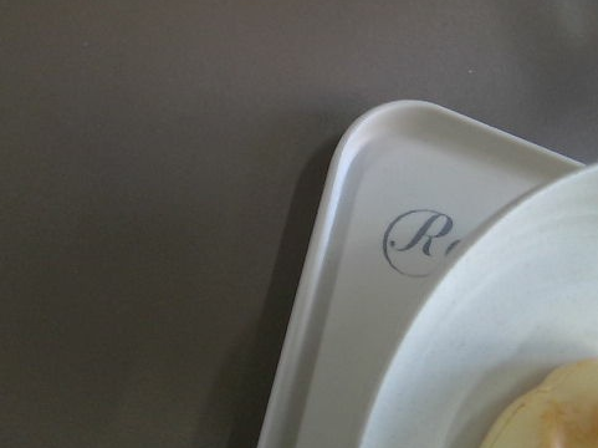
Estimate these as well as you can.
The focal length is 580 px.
**The spot at pixel 553,319 — depth? Measure in centimeters. Digits only.**
19.8

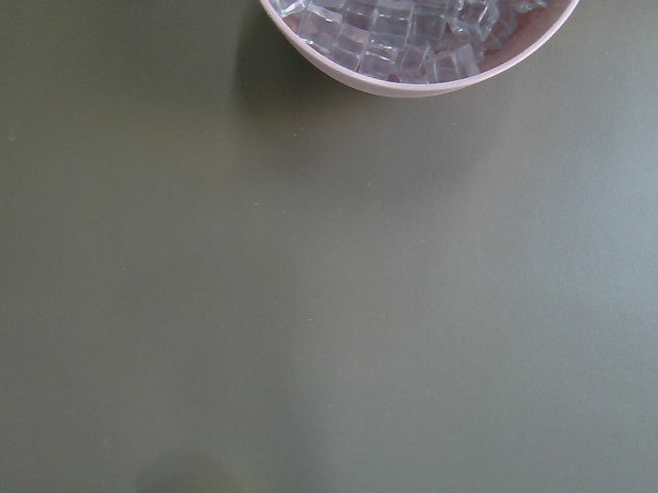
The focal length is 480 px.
**The spot at pixel 563,19 — depth? Measure in centimeters. Digits only.**
25.5

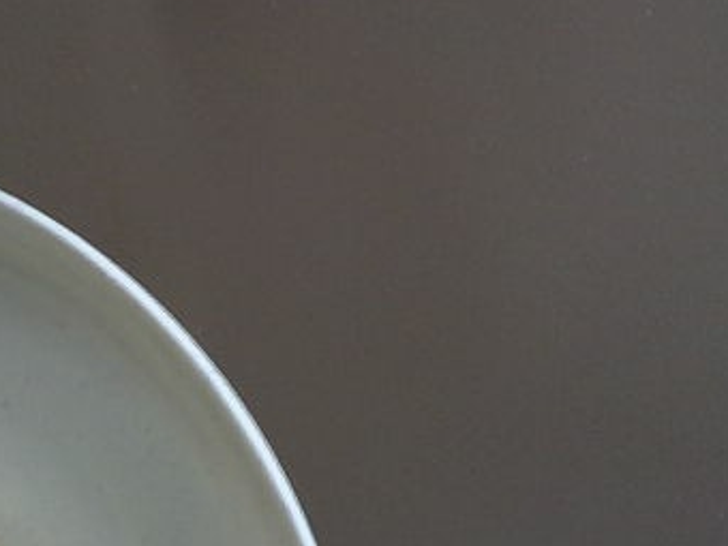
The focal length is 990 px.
**The spot at pixel 444,73 — depth? Measure in centimeters. Digits only.**
35.4

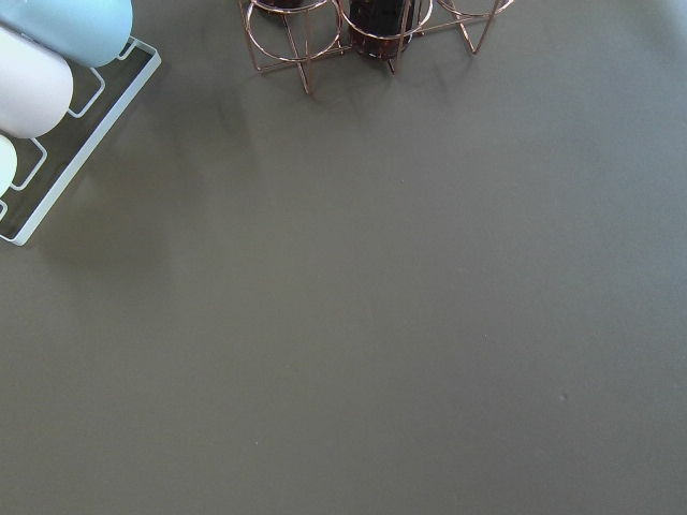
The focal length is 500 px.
**The spot at pixel 39,487 — depth? Measure in centimeters. Digits only.**
39.1

